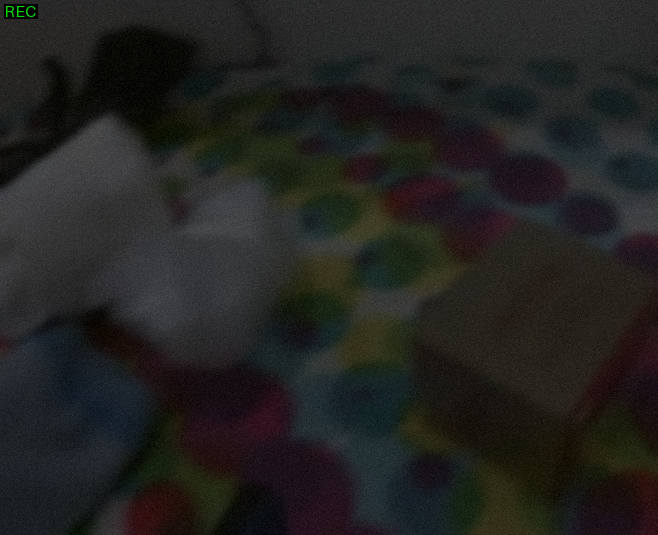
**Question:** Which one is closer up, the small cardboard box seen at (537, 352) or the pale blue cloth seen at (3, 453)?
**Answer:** The small cardboard box is nearer.

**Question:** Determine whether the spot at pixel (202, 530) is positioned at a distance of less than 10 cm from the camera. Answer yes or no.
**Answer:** no

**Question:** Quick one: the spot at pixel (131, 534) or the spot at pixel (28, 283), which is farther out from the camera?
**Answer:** That's the spot at pixel (28, 283).

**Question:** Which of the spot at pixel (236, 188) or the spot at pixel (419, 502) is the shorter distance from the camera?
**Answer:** It's the spot at pixel (419, 502).

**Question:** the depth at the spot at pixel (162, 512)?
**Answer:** Close to 15.8 cm.

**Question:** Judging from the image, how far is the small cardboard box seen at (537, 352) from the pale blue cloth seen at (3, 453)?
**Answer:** About 14.1 cm apart.

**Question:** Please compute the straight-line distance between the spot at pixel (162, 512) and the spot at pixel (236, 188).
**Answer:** Just about 9.9 cm.

